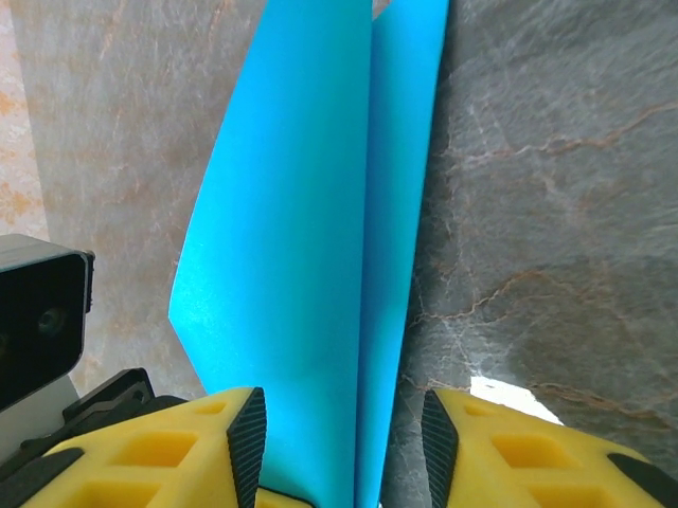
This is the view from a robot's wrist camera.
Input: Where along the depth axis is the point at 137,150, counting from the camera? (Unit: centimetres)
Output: The camera is 26.4 cm from the point at 137,150.
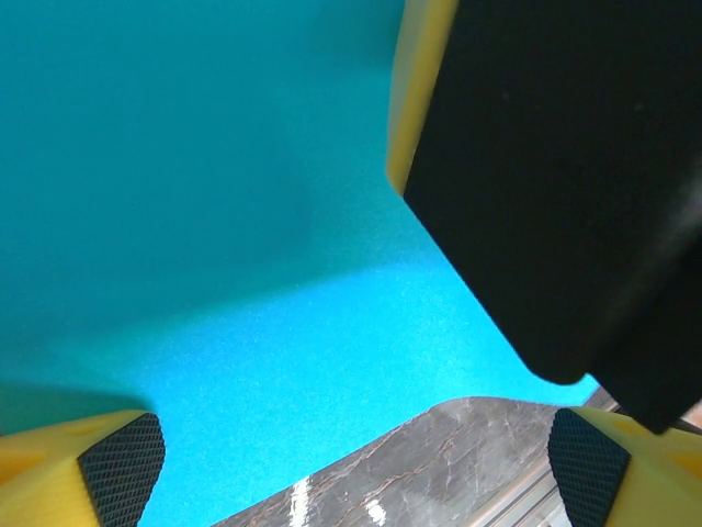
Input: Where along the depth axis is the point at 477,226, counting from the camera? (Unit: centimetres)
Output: The camera is 6.0 cm from the point at 477,226.
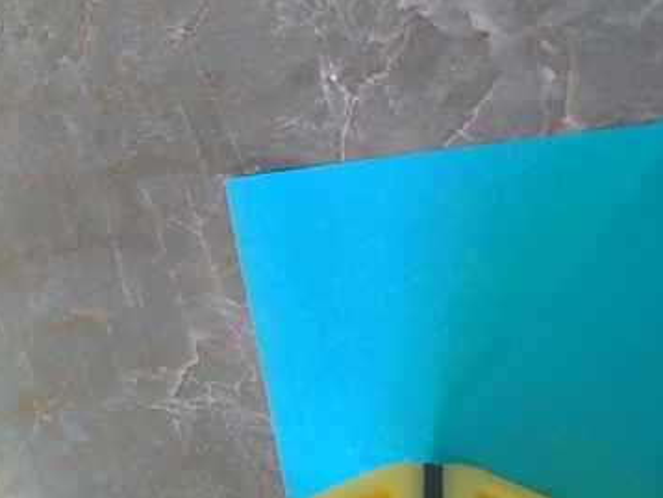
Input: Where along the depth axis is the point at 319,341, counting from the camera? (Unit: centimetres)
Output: The camera is 10.4 cm from the point at 319,341.
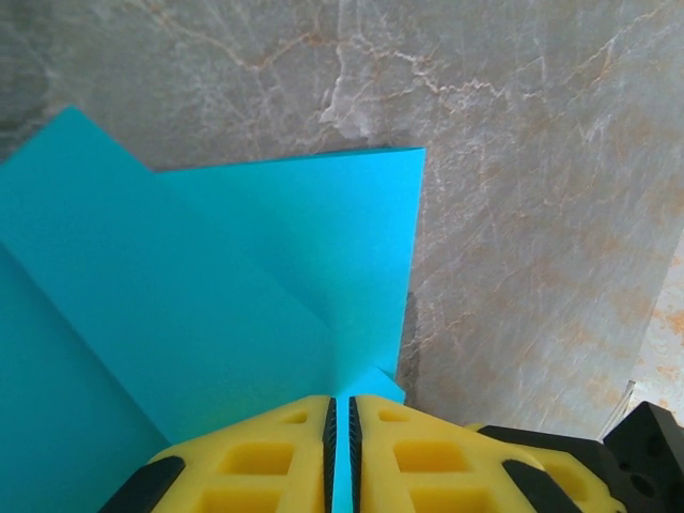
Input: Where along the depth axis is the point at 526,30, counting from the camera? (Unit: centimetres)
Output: The camera is 11.2 cm from the point at 526,30.
